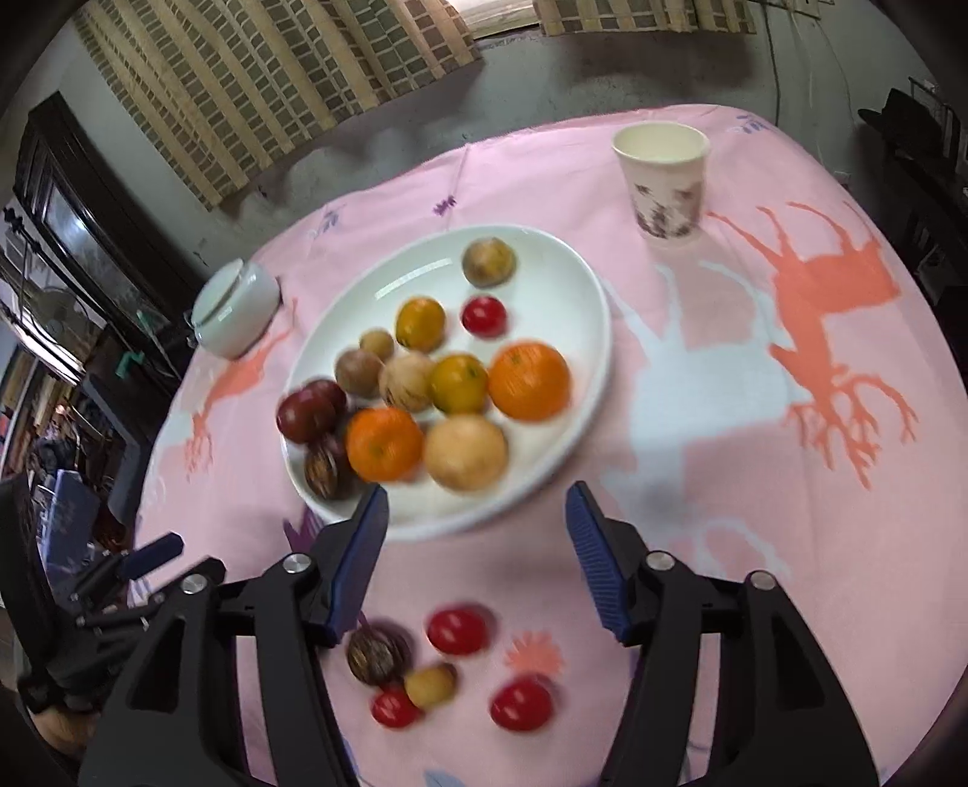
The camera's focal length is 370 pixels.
1.9 cm of clearance, enough for the red tomato seen at (482, 315)?
A) No
B) Yes
Answer:
A)
Estimate the distance between the camera and the white plate seen at (552, 299).
A) 50 cm
B) 26 cm
Answer:
B)
